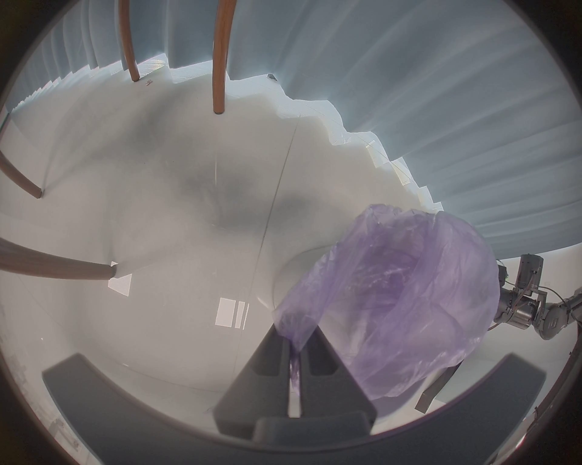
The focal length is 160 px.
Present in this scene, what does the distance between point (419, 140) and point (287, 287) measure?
1.952 feet

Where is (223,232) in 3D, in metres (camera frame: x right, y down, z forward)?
(-0.126, -0.001, 0.284)

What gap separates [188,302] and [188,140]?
0.33 m

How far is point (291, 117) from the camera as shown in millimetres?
392

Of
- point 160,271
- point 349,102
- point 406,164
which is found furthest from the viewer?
point 406,164

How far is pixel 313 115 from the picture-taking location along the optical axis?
0.43 m

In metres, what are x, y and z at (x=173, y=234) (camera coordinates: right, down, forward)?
(-0.215, 0.003, 0.247)

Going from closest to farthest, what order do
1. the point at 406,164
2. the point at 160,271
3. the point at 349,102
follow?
the point at 160,271, the point at 349,102, the point at 406,164

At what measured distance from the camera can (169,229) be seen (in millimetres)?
245

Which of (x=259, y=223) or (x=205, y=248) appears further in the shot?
(x=259, y=223)

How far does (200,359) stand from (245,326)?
0.12 meters

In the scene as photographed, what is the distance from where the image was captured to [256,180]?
1.064 ft

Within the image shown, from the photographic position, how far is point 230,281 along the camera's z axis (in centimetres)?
27.5

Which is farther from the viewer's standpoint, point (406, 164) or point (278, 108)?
point (406, 164)

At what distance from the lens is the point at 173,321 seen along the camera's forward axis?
0.22 metres

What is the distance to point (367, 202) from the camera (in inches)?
17.65

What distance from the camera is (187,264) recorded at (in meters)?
0.25

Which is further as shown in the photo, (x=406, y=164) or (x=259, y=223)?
(x=406, y=164)

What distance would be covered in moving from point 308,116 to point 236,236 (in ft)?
1.40

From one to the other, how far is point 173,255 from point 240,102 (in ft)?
1.35

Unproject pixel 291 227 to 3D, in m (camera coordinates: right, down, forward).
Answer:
(0.001, -0.011, 0.339)

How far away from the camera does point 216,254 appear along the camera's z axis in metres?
0.27
